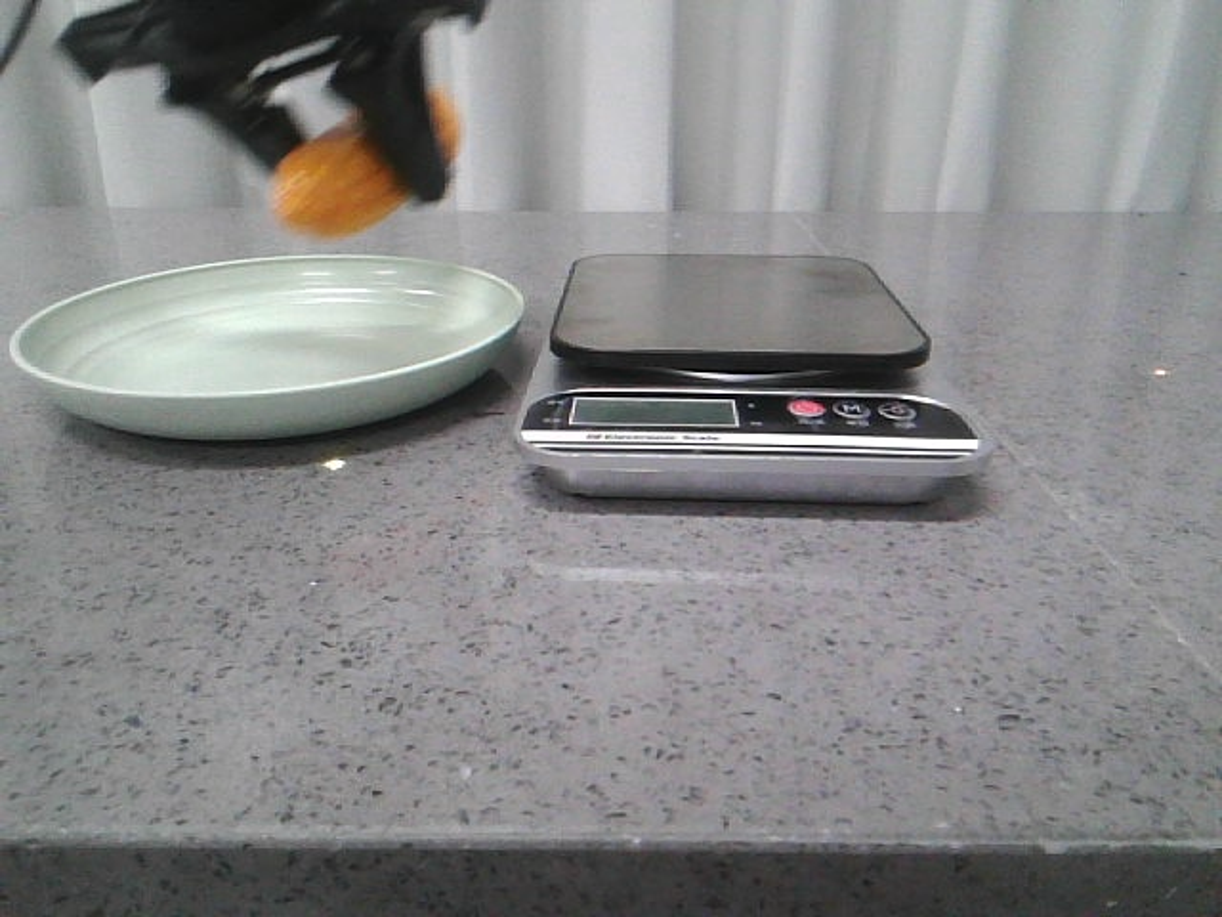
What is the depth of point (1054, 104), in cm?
79.9
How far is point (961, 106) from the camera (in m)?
0.731
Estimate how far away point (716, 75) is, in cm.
80.1
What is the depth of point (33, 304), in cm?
81.2
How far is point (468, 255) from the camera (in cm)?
77.8
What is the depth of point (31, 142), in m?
0.783
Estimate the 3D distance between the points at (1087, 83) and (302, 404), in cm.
74.7
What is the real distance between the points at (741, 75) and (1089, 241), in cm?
32.4
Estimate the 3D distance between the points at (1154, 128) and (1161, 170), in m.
0.036
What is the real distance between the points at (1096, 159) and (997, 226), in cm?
9.2
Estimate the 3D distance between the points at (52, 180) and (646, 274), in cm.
51.7
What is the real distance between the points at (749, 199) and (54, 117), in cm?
60.5
